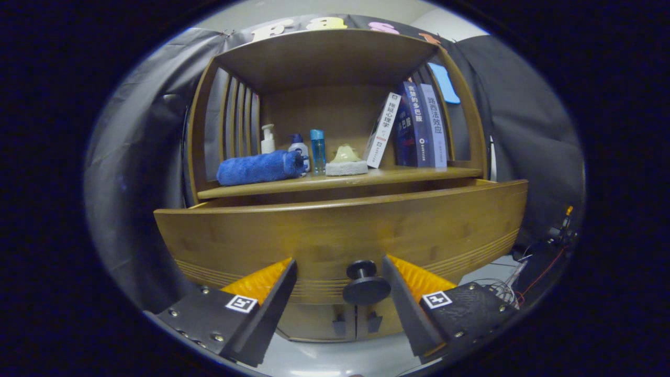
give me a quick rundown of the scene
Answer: A wooden cabinet stands in front of the gripper, with a wide drawer pulled out below an open shelf. The shelf holds a rolled blue cloth, some bottles, a small pale item on a light base and a few upright books. Dark fabric hangs on both sides and some cables are visible at the lower right.
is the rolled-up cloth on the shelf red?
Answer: No, it's blue
Camera distance of the point @ (x=340, y=180)? No need to be exact. Reply in plain English.
Answer: Seen from the camera, the point @ (x=340, y=180) lies at a depth of 9 in.
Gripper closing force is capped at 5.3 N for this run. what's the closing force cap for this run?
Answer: The closing force is capped at 5.3 N.
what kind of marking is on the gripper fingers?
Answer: Black and white square tags
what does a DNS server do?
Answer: It translates domain names into IP addresses.
